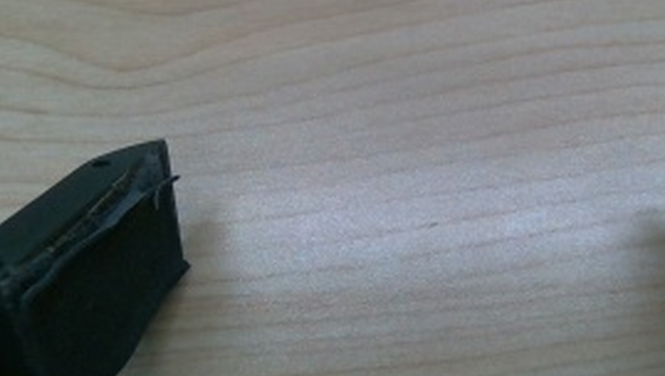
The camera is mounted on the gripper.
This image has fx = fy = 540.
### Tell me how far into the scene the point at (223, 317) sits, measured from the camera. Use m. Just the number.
0.098

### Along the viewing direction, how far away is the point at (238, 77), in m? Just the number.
0.114

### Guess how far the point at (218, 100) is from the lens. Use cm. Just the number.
11.3

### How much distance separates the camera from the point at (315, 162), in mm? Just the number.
106

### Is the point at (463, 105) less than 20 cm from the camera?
Yep.

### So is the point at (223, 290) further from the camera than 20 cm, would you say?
Nope.

